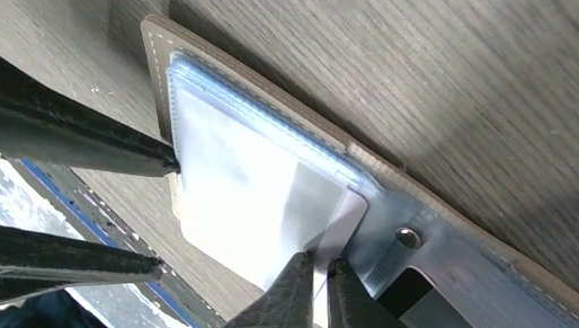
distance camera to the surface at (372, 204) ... 11.1 cm
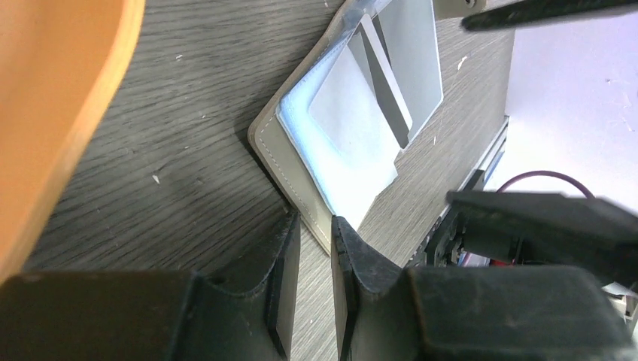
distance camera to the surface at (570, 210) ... 14.1 cm
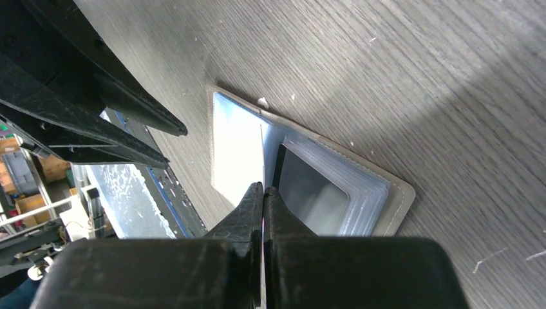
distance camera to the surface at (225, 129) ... 21.3 cm
